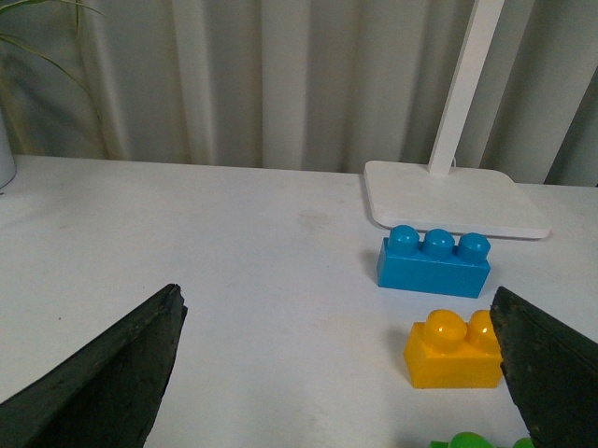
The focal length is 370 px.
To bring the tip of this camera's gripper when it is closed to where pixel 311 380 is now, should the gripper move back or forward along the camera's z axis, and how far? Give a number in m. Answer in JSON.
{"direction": "forward", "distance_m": 0.179}

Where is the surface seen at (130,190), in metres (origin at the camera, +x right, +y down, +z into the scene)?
(-0.231, -0.053, 0.511)

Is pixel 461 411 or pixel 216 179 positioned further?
pixel 216 179

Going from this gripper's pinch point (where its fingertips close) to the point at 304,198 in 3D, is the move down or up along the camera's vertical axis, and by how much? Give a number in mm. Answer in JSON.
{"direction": "up", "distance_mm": 61}

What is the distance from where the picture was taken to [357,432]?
0.25 m

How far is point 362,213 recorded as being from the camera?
49.2 centimetres

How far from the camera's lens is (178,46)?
54.6cm

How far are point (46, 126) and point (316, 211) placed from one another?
0.50 metres

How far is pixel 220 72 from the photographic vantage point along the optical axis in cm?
56.4

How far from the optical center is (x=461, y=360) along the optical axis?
0.26 meters

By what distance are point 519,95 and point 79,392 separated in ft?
2.33

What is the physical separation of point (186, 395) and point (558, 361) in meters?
0.25

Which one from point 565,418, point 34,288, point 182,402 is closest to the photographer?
point 565,418

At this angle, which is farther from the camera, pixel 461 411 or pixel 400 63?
pixel 400 63

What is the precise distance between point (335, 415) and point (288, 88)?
46.6 cm

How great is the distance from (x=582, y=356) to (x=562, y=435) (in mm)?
19

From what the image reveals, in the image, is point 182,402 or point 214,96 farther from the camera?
point 214,96

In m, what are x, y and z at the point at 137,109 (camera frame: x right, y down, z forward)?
(-0.261, -0.194, 0.601)

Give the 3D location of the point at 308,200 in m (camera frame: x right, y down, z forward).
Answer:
(0.014, -0.040, 0.514)

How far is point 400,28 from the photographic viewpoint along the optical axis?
51.7 centimetres

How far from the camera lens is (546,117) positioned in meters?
0.59

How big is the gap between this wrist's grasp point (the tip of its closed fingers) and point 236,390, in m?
0.20

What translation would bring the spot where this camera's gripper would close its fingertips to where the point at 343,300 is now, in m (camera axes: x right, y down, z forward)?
(0.032, 0.049, 0.252)

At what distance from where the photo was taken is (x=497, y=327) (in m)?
0.10

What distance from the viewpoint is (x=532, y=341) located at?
0.08 metres

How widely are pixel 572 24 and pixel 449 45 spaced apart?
0.534 ft

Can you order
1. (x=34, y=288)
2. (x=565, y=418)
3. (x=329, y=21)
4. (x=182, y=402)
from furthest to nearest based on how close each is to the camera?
(x=329, y=21) > (x=34, y=288) > (x=182, y=402) > (x=565, y=418)
